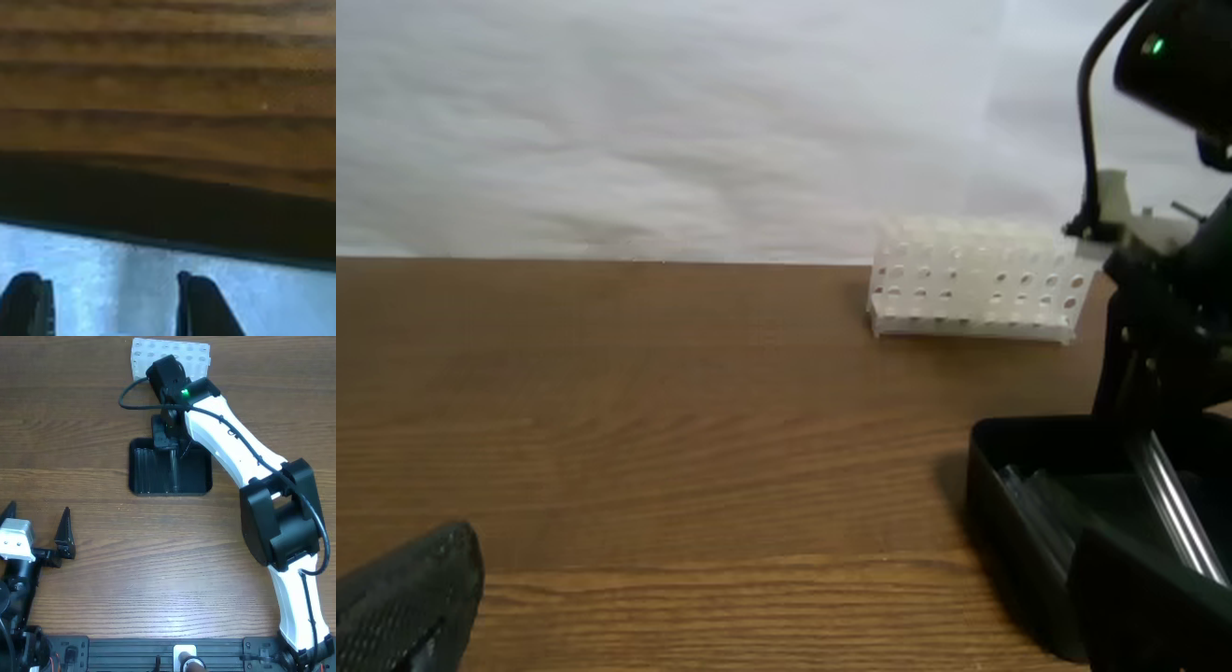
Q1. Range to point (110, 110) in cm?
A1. 14.7 cm.

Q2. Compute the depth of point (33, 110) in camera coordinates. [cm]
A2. 14.7 cm.

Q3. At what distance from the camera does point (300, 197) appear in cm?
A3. 15.0 cm.

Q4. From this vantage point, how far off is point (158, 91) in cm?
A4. 14.5 cm.

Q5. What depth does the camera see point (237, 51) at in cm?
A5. 14.3 cm.

